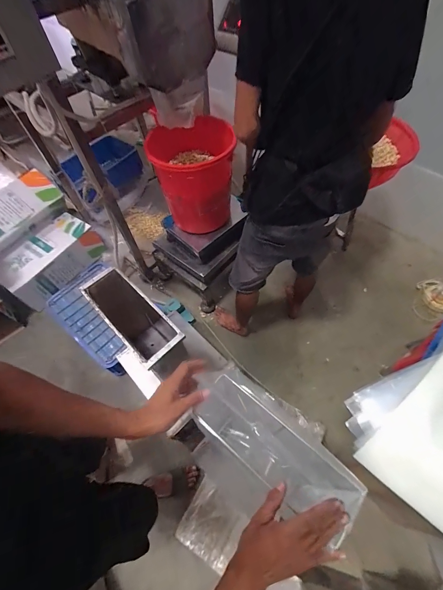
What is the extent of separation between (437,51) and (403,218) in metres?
1.04

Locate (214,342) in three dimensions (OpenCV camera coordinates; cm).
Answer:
(-4.1, 27.8, 160.0)

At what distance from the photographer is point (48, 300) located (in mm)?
1687

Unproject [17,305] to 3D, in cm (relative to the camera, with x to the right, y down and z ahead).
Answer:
(-128.7, 6.3, 170.5)

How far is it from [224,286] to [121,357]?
70.8cm

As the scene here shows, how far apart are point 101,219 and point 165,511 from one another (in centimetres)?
195.8

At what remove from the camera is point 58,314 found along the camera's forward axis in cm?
161.1

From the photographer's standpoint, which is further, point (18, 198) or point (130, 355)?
point (18, 198)

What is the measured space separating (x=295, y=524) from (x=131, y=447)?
1153mm

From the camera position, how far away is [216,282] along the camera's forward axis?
5.441 ft

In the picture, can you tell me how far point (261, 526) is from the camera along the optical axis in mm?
422

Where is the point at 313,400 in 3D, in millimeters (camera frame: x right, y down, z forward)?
(463, 528, 1356)

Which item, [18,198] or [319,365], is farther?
[18,198]

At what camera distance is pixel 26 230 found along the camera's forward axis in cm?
191.4

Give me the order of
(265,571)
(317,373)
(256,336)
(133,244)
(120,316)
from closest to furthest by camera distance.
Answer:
(265,571), (120,316), (317,373), (256,336), (133,244)

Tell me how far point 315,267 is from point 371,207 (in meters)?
1.11

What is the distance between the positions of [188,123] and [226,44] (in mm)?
466

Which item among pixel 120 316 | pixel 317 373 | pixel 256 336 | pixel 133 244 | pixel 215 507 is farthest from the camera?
pixel 133 244

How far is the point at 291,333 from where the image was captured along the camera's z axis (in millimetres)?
1624

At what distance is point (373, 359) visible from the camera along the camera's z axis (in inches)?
58.88

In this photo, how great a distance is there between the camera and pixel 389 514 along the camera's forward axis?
1.10 m

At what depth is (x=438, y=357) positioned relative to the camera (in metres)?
0.64

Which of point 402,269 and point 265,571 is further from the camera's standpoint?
point 402,269
